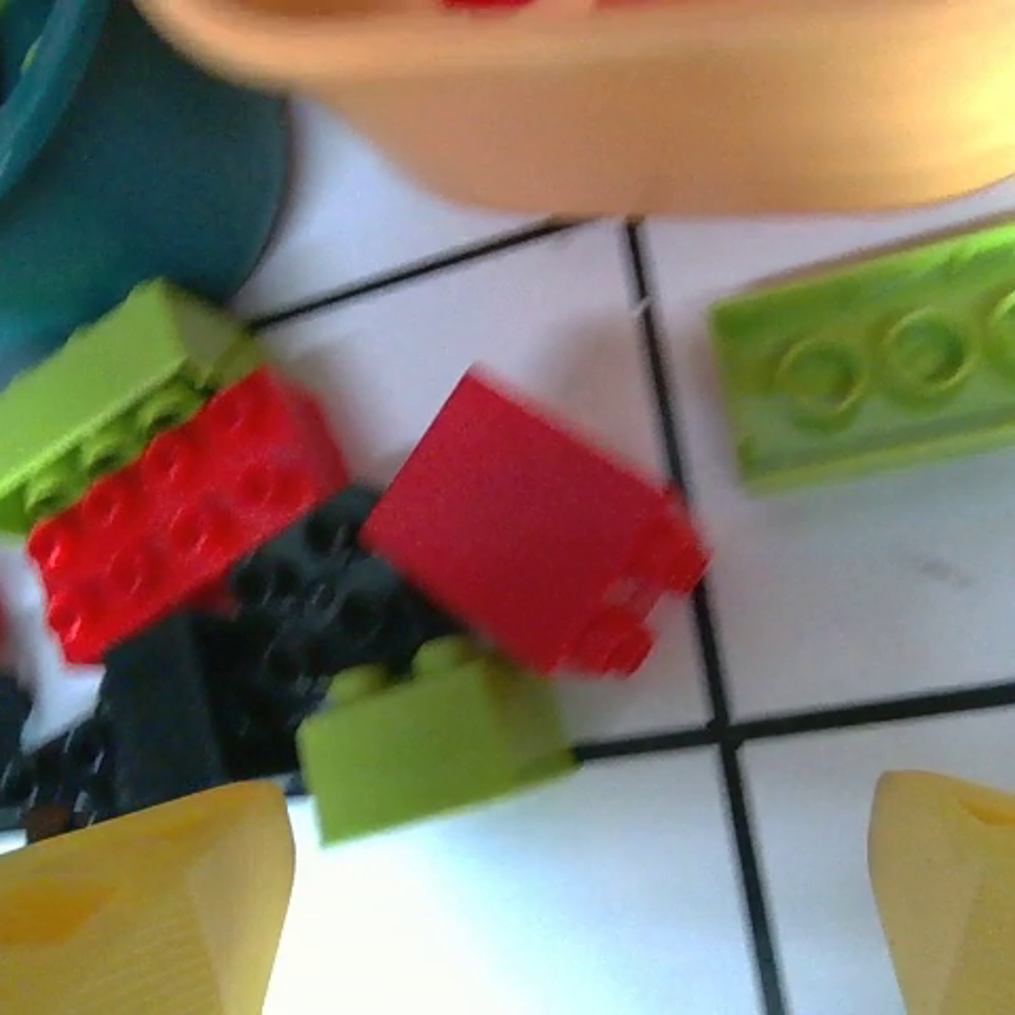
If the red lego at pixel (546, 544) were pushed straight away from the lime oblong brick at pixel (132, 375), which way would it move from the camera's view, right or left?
Right.
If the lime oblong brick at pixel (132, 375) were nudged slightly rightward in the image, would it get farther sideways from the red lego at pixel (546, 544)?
No.
